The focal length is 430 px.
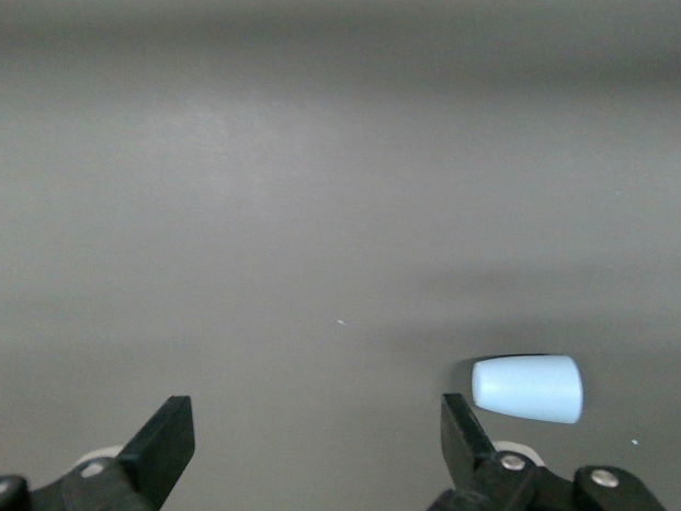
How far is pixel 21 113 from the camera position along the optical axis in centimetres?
52.4

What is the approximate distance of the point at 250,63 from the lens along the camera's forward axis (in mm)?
498

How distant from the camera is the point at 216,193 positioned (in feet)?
1.715

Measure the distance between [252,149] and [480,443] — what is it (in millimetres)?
459

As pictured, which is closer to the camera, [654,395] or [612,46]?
[612,46]

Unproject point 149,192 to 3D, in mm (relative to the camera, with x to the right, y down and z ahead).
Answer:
(-236, -78, 528)

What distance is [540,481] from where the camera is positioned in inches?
3.90

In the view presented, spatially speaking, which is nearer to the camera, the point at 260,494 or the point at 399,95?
the point at 399,95

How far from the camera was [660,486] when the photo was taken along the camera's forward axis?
54.3cm

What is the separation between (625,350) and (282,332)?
1.415ft

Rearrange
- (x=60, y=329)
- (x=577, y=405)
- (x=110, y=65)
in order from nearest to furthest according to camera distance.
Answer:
1. (x=577, y=405)
2. (x=110, y=65)
3. (x=60, y=329)

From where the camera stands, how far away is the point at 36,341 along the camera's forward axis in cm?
56.8

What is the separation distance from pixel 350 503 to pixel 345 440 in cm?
9.6

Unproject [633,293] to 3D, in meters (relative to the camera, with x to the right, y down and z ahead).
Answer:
(0.357, 0.046, 0.509)

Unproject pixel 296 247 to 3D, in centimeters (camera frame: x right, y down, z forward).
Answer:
(-5.4, -1.0, 52.6)

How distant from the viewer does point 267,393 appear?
1.830 ft

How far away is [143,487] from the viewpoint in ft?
0.379

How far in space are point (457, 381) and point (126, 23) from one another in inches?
23.28

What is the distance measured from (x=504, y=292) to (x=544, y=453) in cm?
22.6

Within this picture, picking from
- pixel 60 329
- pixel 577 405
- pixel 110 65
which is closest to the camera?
pixel 577 405

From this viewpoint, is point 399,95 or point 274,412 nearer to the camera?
point 399,95

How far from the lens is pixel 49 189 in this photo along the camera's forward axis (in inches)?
21.07

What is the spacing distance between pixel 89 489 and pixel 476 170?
1.582 feet
